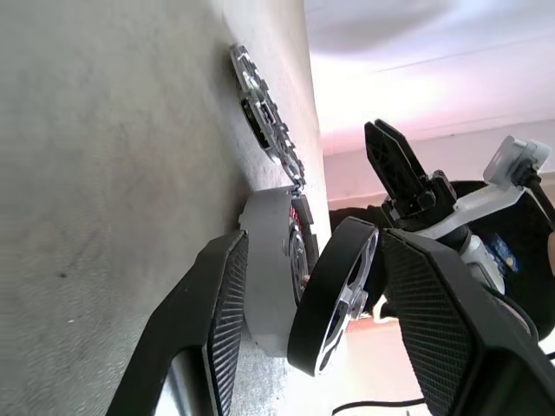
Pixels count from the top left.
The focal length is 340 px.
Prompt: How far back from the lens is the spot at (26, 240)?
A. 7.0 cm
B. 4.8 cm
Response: A

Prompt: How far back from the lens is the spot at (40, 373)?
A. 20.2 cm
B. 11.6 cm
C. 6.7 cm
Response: C

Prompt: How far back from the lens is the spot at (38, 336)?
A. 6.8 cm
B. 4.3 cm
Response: A

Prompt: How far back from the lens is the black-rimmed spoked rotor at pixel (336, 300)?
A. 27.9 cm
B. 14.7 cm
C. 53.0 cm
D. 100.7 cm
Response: B

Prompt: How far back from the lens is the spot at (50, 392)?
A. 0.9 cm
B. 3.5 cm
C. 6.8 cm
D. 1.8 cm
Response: C

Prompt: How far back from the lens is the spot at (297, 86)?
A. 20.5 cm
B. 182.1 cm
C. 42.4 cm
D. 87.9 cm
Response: C

